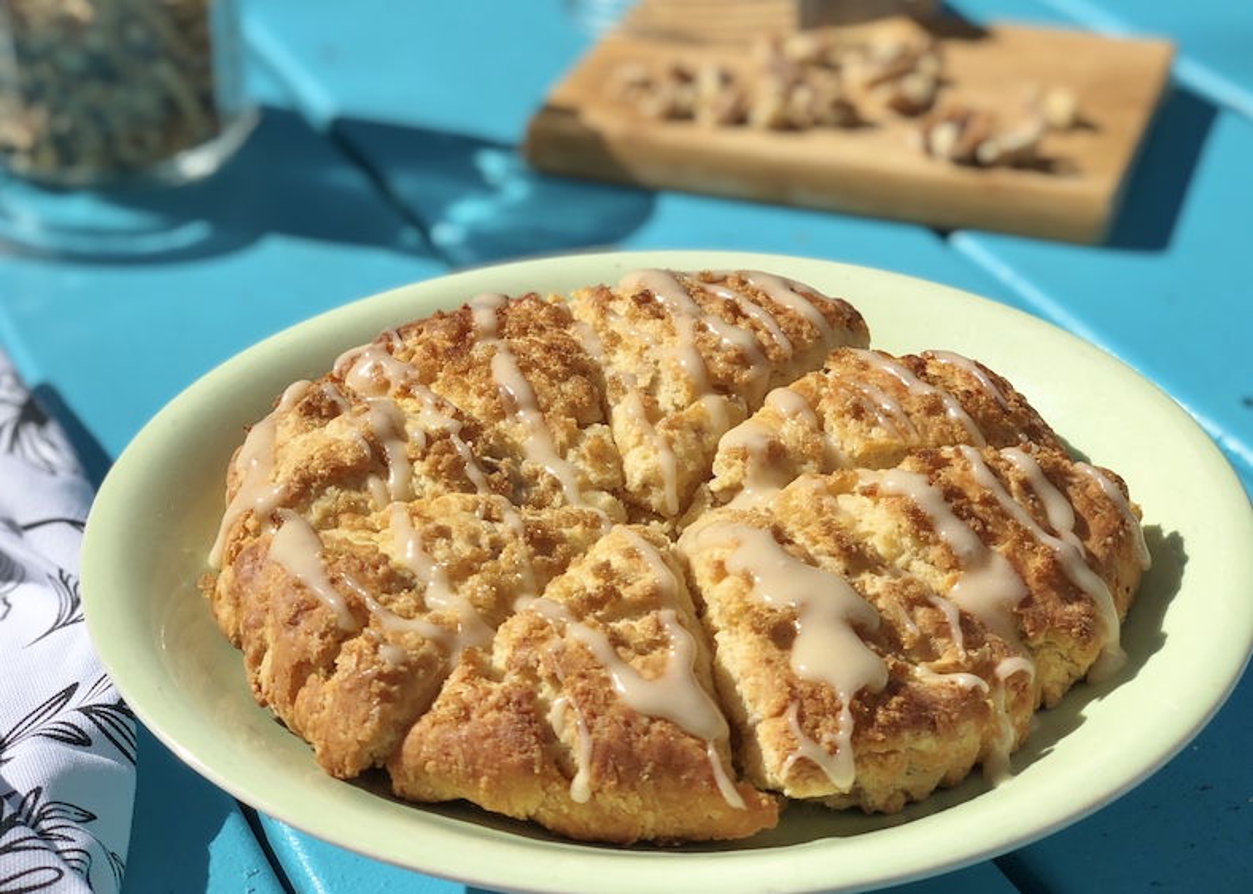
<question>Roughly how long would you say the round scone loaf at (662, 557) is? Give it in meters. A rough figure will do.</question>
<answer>0.21 meters end to end.</answer>
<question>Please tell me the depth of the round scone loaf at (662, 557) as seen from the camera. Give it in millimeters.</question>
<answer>Close to 523 millimeters.</answer>
